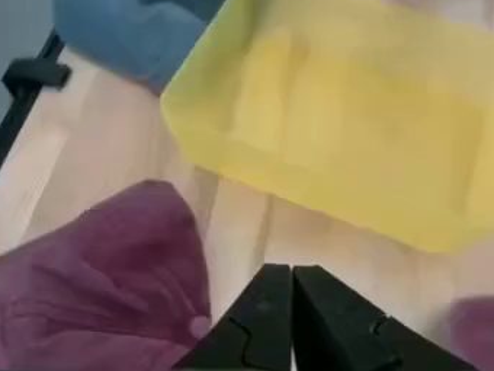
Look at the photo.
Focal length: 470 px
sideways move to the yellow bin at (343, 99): right 8.1 cm
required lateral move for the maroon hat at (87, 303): left
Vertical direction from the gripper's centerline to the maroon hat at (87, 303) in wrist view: down
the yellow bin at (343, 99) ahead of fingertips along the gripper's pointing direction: 34.2 cm
